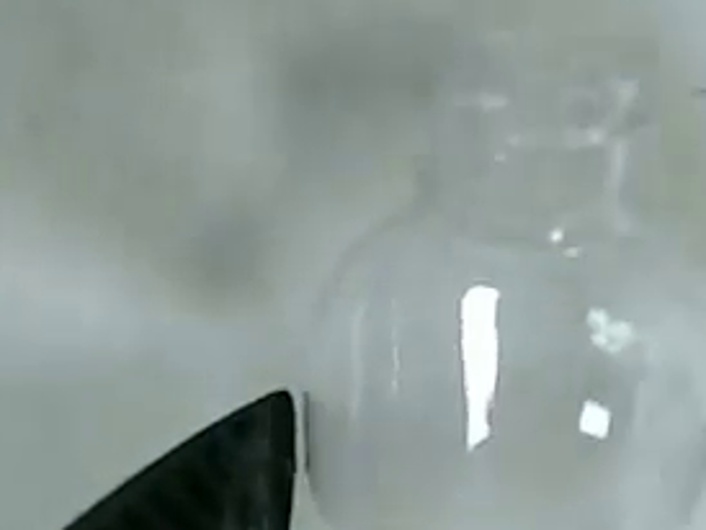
If I'm looking through this camera, how far away is point (503, 302)?
[A] 27.7 centimetres [B] 58.5 centimetres [C] 6.2 centimetres [D] 13.1 centimetres
D
what depth is point (570, 3) at
[A] 20.8 centimetres [B] 12.1 centimetres [C] 7.1 centimetres [D] 35.8 centimetres
B
Can you estimate how far point (570, 3) is from point (408, 253)?
[A] 1.5 centimetres [B] 3.2 centimetres
B
What's the range from the camera to point (238, 147)?
[A] 8.6 centimetres [B] 19.3 centimetres [C] 29.0 centimetres [D] 12.9 centimetres
D
